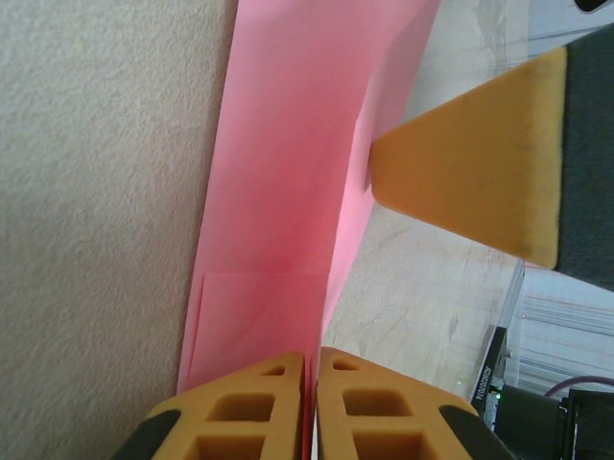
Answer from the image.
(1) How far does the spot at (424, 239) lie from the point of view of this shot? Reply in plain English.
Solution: From where the picture was taken, the spot at (424, 239) is about 7.9 inches away.
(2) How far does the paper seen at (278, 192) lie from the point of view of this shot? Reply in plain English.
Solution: From where the picture was taken, the paper seen at (278, 192) is about 3.8 inches away.
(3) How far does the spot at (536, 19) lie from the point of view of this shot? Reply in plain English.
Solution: From where the picture was taken, the spot at (536, 19) is about 17.8 inches away.
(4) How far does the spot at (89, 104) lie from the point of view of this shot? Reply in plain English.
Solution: From where the picture was taken, the spot at (89, 104) is about 2.4 inches away.
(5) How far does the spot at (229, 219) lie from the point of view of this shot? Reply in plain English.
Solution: From where the picture was taken, the spot at (229, 219) is about 3.4 inches away.
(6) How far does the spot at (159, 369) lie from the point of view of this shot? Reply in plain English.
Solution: From where the picture was taken, the spot at (159, 369) is about 3.0 inches away.
